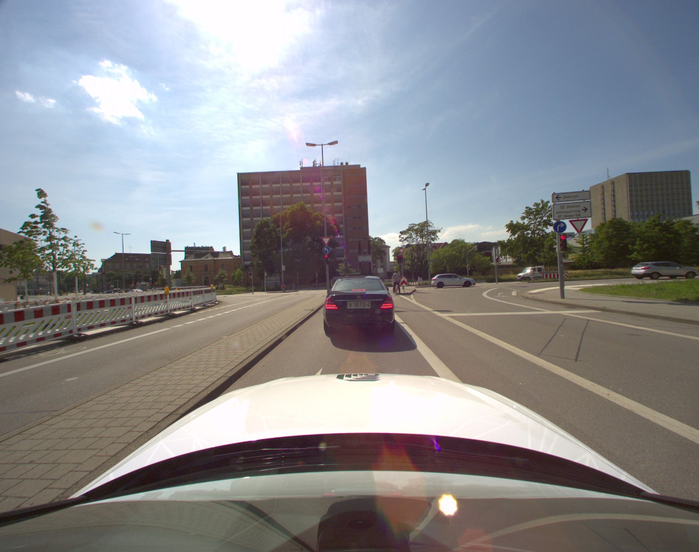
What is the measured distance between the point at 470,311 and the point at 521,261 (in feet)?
179

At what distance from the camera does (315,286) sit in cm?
5793

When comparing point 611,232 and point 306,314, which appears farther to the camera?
point 611,232

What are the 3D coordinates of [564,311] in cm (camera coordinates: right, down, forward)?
(790, 137, 983)

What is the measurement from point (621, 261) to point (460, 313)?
65.7 metres

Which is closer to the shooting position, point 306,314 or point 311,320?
point 311,320

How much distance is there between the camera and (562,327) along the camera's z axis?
7059 mm

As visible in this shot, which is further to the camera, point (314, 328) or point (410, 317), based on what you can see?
point (410, 317)

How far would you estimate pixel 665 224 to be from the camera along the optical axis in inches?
2345

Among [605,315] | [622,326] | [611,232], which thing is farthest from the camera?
[611,232]

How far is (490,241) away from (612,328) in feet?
258

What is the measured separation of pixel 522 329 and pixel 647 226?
85.0m

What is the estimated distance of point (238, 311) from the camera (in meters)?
12.9

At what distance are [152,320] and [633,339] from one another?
15204 millimetres

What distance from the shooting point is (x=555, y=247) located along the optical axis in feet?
163

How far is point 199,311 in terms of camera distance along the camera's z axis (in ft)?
46.0

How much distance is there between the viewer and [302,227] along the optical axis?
59.4m

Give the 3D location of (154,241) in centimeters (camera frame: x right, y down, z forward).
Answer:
(-1980, -327, 2588)

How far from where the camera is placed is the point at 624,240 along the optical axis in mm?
51367

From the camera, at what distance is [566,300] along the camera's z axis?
12173 mm

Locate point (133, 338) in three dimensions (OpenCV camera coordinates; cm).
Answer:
(-633, 182, 749)

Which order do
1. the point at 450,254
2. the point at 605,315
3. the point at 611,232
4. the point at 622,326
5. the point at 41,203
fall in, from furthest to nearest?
the point at 611,232
the point at 450,254
the point at 41,203
the point at 605,315
the point at 622,326

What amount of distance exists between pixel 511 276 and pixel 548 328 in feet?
164
